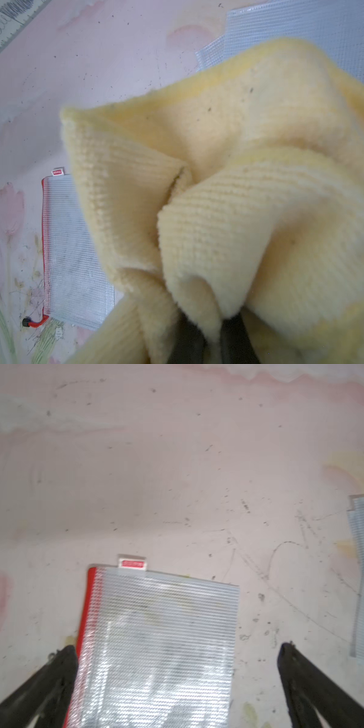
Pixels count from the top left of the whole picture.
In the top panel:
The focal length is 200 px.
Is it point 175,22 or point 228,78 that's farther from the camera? point 175,22
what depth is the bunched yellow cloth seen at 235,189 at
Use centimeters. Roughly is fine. 6
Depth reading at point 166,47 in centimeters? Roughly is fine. 30
